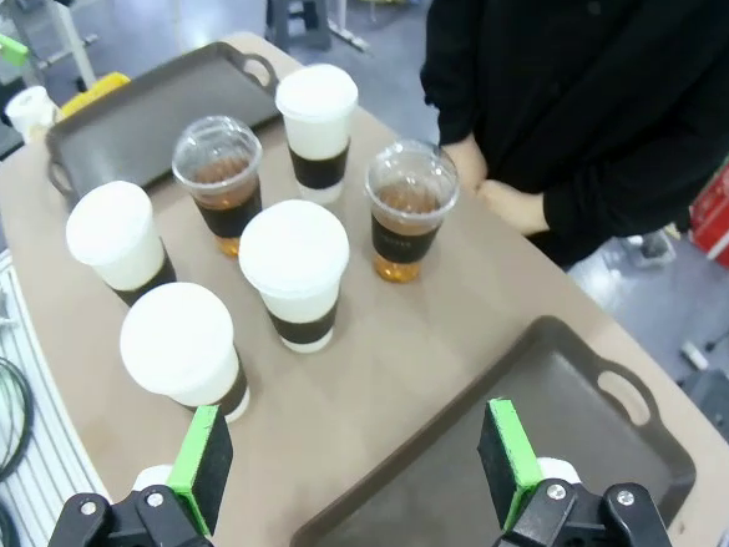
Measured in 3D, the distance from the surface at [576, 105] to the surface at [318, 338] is 40.3 centimetres.
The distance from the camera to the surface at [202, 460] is 10.4 centimetres.
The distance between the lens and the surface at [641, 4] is 34.0 centimetres.
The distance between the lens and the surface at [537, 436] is 43.9 centimetres.
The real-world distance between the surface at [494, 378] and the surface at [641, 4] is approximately 43.3 centimetres.
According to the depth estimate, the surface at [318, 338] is 45.3 centimetres from the camera.
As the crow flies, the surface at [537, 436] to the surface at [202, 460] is 42.5 centimetres.
